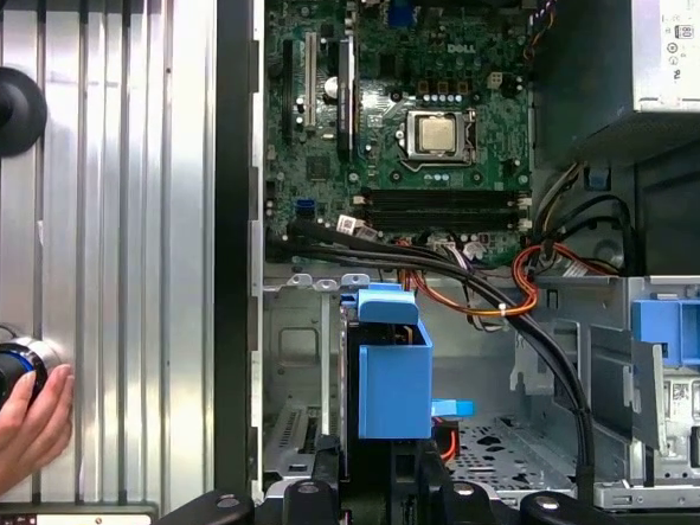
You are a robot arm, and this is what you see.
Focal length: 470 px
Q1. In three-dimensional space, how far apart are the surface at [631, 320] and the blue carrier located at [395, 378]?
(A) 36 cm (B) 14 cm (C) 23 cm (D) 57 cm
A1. C

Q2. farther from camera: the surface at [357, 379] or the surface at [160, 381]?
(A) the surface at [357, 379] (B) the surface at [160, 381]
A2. B

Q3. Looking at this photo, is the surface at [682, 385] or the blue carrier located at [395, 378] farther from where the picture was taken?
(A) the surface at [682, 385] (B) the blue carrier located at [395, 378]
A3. A

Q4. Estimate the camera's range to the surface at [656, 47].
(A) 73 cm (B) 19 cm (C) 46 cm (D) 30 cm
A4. D

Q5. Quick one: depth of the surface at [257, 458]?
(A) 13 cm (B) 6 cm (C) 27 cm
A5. C

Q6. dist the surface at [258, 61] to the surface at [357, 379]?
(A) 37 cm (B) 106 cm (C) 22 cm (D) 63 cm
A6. C

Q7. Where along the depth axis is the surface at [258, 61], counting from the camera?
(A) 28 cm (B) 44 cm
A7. A

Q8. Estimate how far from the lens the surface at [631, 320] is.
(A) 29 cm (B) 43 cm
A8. A

